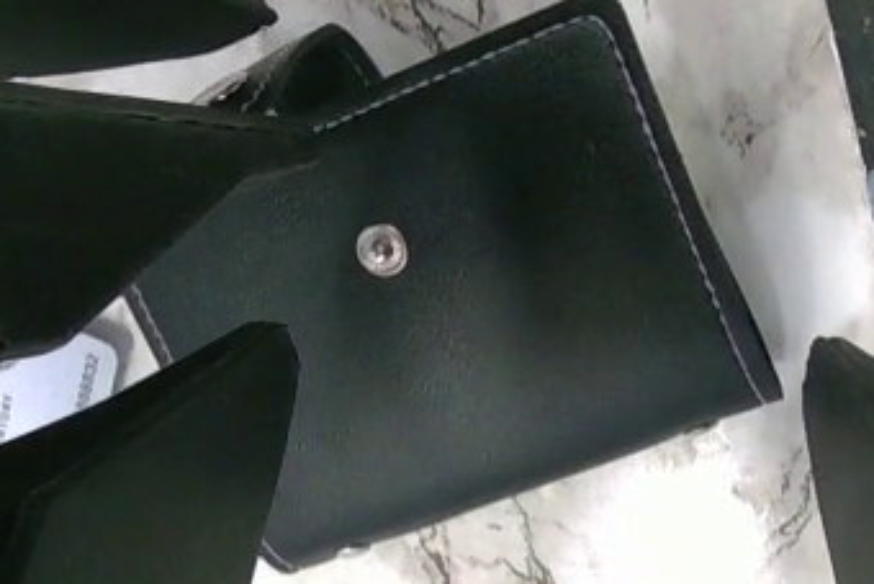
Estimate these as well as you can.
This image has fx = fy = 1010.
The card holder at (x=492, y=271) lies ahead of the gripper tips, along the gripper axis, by 0.8 in.
